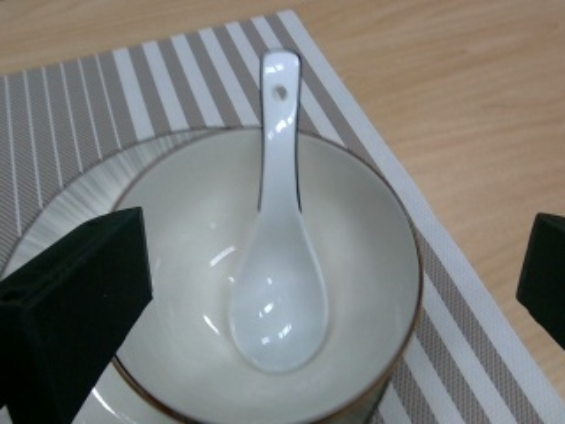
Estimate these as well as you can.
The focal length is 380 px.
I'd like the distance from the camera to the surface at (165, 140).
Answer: 8.5 inches
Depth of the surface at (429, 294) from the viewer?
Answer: 8.0 inches
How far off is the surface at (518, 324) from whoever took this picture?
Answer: 7.7 inches
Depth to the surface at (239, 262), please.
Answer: 7.0 inches
